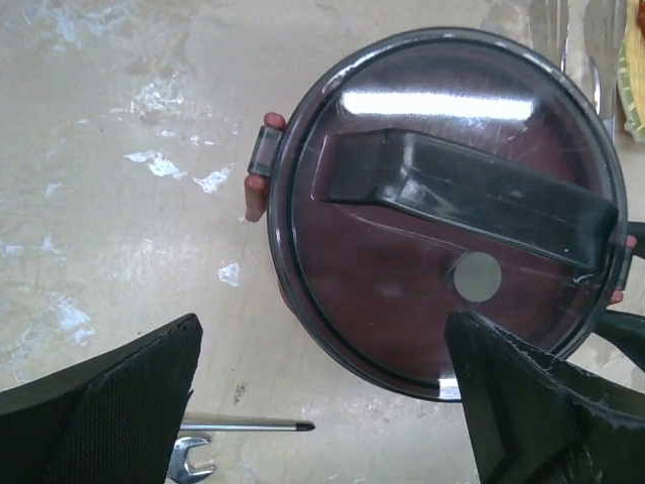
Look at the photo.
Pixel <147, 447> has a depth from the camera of 10.6 centimeters.
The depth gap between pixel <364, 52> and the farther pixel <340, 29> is 18.3 centimeters.
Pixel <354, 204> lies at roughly 15.0 centimeters from the camera.
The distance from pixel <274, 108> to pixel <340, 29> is 8.3 centimeters.
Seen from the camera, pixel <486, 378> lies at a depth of 10.8 centimeters.
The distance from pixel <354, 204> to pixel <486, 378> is 7.1 centimeters.
